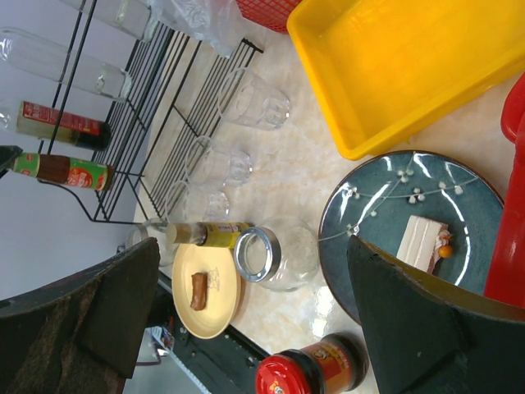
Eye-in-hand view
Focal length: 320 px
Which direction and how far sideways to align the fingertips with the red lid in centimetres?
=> 2.1 centimetres to the right
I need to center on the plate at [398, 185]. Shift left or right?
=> right
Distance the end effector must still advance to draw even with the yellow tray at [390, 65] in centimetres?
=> 31.4 centimetres
